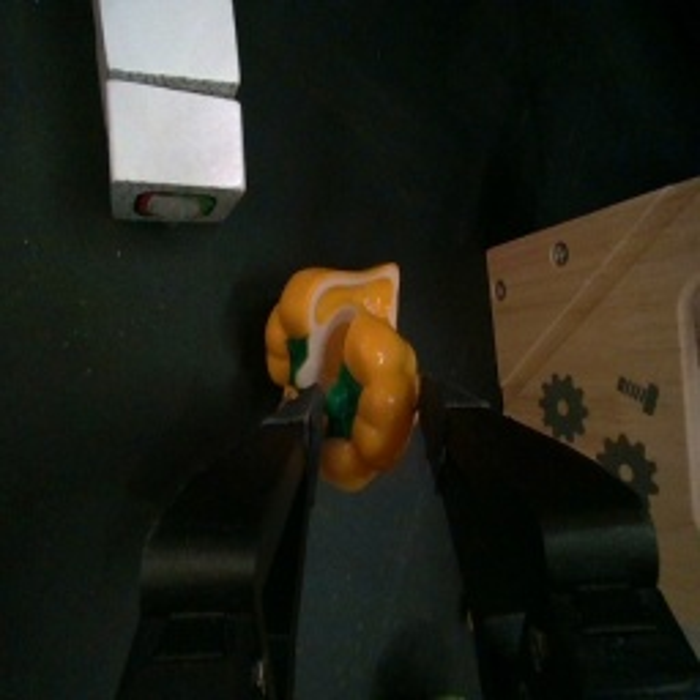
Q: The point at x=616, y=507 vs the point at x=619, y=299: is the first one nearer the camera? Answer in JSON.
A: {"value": true}
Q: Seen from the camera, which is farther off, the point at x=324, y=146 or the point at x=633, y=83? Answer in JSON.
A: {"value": "point at x=633, y=83"}
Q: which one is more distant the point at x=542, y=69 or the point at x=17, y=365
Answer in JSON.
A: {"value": "point at x=542, y=69"}
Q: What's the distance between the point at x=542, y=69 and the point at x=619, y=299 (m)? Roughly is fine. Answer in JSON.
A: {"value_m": 0.16}
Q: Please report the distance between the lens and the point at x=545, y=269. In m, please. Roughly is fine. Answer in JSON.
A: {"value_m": 0.21}
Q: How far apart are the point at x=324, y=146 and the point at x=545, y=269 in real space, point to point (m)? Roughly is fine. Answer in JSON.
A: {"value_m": 0.12}
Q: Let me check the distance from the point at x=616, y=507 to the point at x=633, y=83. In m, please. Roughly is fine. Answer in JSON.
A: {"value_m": 0.38}
